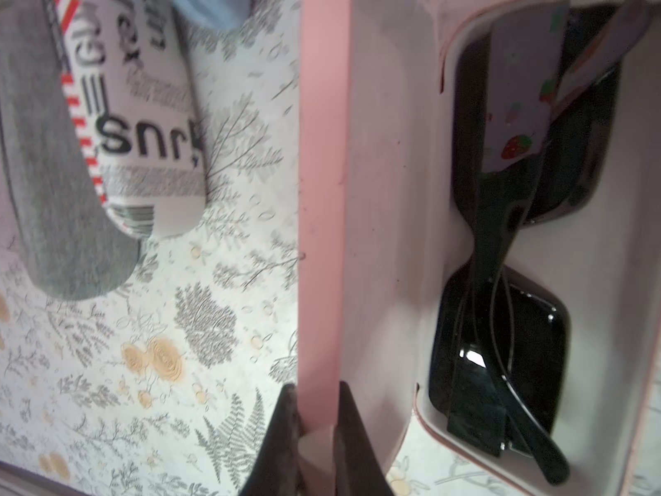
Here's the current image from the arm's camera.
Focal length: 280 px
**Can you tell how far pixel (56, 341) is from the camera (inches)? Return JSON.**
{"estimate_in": 9.0}

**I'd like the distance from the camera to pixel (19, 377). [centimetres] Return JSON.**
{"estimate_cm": 24.9}

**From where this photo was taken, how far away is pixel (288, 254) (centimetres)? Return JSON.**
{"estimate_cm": 16.7}

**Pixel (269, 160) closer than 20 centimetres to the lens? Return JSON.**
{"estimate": true}

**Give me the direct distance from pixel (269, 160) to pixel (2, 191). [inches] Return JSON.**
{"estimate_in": 9.2}

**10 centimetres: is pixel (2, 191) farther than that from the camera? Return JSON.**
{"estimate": true}

